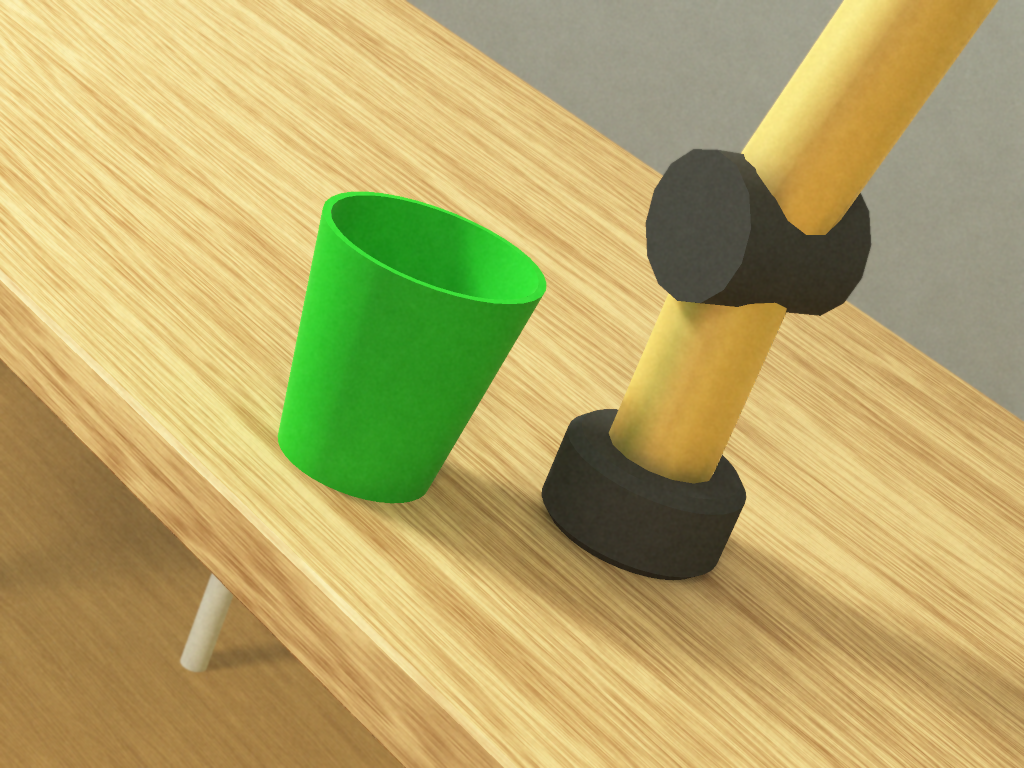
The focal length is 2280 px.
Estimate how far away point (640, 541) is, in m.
0.813
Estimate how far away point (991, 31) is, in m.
3.756
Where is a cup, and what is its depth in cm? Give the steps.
Location: (398, 341)
Opposite edges: (383, 502), (442, 209)
Apparent span = sqrt((442 - 383)^2 + (502 - 209)^2) = 299 px
Physical span ≈ 11.0 cm
Distance = focal length * physical span / apparent span = 2280 * 11.0 / 299 = 83.9 cm
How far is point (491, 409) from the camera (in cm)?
90.8
